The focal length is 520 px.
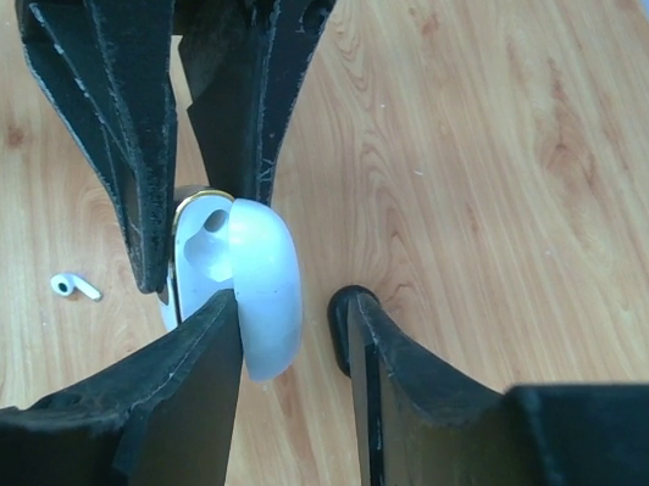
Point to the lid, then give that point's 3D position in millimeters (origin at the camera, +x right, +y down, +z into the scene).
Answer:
[268, 283], at (-14, 10, 135)

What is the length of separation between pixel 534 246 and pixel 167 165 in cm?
37.3

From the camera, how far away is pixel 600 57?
50.0 cm

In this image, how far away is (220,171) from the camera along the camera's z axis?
6.09 inches

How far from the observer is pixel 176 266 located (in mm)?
138

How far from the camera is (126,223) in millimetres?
148

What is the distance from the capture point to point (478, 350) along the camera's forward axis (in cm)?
39.9

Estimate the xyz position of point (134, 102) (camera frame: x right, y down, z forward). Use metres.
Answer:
(-0.041, -0.030, 0.112)

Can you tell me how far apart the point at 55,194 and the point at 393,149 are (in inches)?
10.12

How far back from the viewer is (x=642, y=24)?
20.56 inches

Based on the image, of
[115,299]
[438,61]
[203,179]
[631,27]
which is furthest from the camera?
[631,27]

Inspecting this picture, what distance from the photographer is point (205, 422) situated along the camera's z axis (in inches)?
3.95

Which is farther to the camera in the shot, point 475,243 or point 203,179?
point 475,243

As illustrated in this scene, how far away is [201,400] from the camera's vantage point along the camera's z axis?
0.097 meters

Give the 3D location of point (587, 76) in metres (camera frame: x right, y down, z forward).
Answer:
(0.246, -0.157, 0.490)

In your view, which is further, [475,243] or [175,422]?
[475,243]

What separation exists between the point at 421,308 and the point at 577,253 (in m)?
0.150

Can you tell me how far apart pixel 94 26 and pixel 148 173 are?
35 mm
